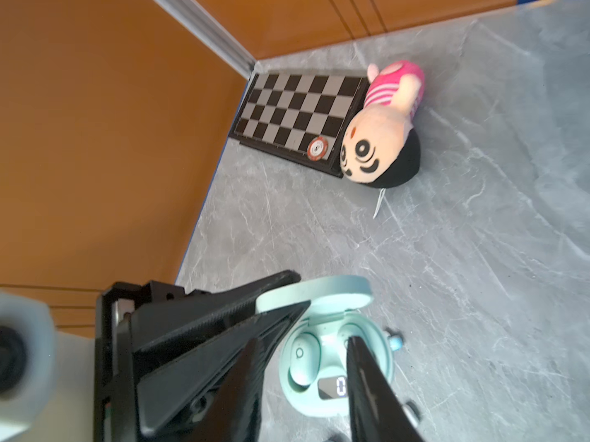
Prompt: After exchanging the positions of the lid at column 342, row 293 and the plush doll, would the camera see the plush doll as the more distant of the two?
Response: no

Prompt: With respect to the plush doll, does a leftward slide of the gripper in the camera image move it toward it or away from it?
Response: away from it

Prompt: Which statement about distance from the camera is true: the lid is nearer or the plush doll is nearer?
Response: the lid is nearer

